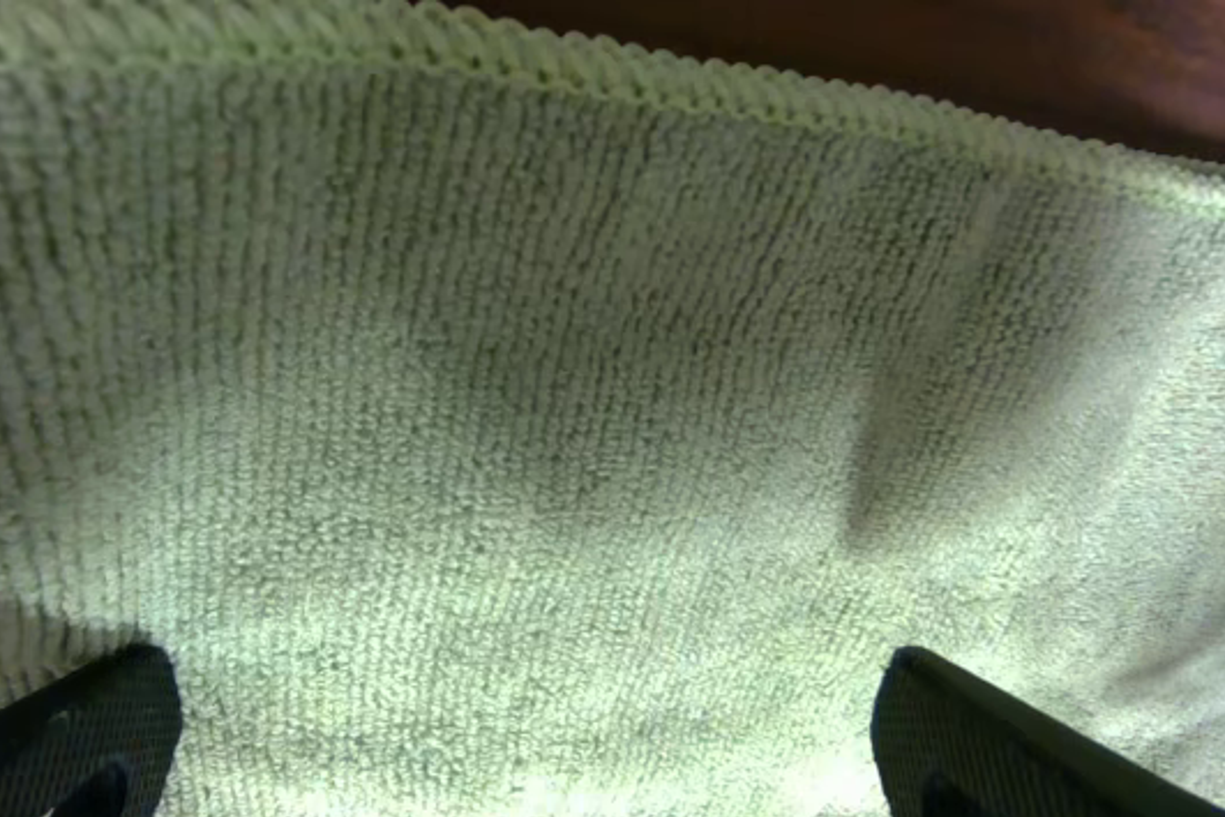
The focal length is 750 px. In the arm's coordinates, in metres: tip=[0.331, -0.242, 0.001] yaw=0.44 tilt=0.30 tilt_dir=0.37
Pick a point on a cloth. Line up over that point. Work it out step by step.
Cloth: pixel (455, 365)
Where the gripper would land: (489, 633)
Error right in the image: about -0.004 m
Error up in the image: about 0.039 m
Image right, in the arm's axes = (cos(yaw), sin(yaw)) = (cos(0.44), sin(0.44)) = (0.905, 0.426)
Image up, in the arm's axes = (-sin(yaw), cos(yaw)) = (-0.426, 0.905)
Move = error right * image right + error up * image up = -0.004 * (0.905, 0.426) + 0.039 * (-0.426, 0.905) = (-0.020, 0.034) m
Goal = tip + move = (0.331, -0.242) + (-0.020, 0.034) = (0.311, -0.208) m
Length of the move = sqrt((-0.020)^2 + 0.034^2) = 0.039 m
Lined up before the move (within 0.02 m)? 0.039 >= 0.02, so no
